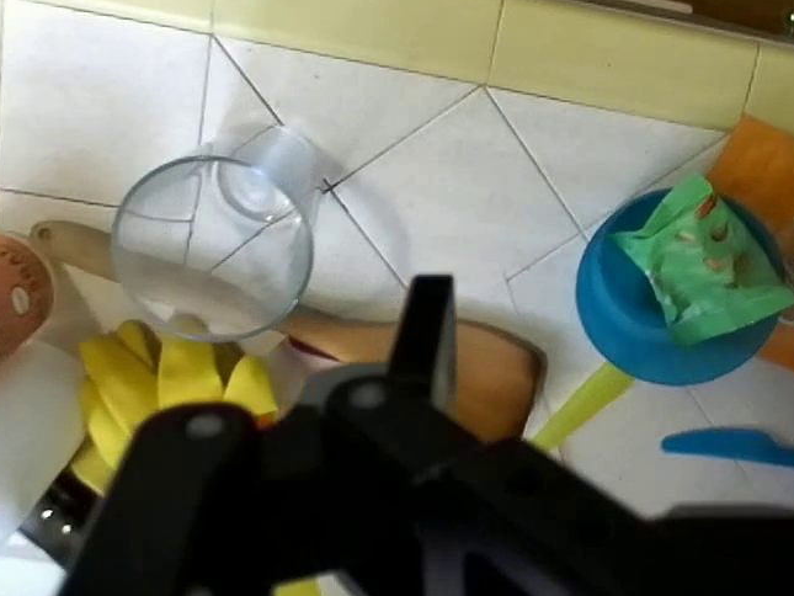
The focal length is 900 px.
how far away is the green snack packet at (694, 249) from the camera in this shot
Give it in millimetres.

506 millimetres

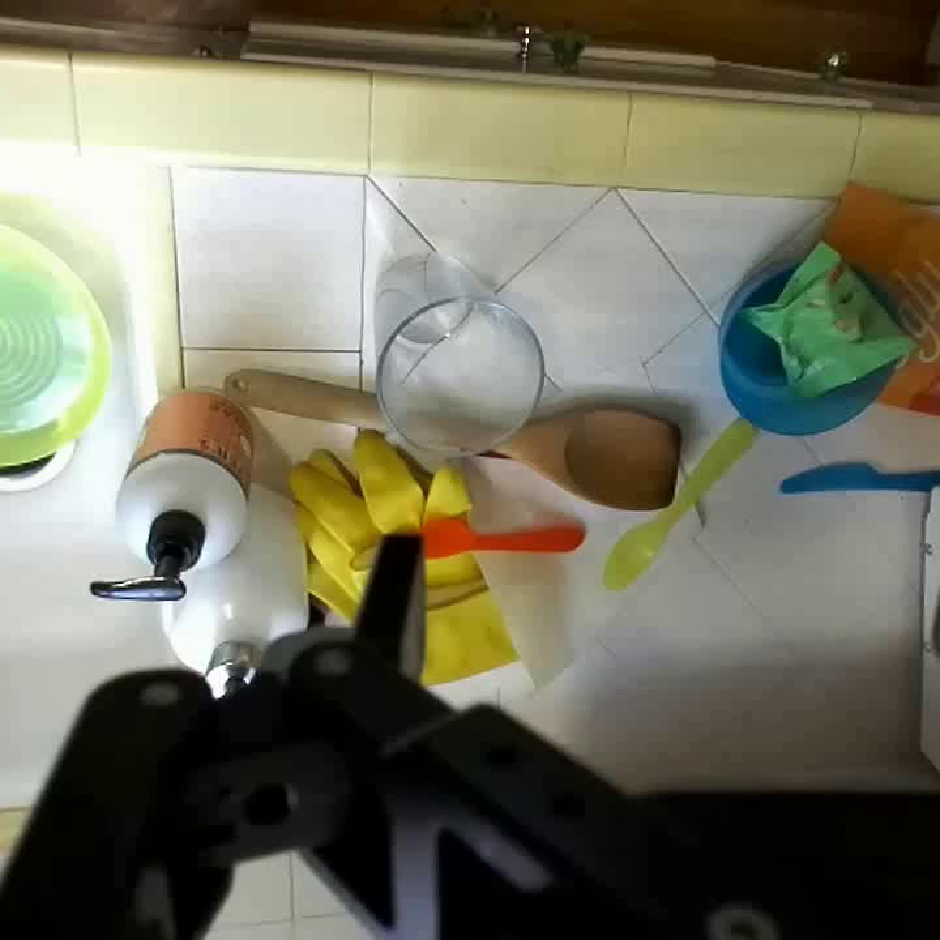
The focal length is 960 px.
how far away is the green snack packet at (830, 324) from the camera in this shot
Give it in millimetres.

605 millimetres

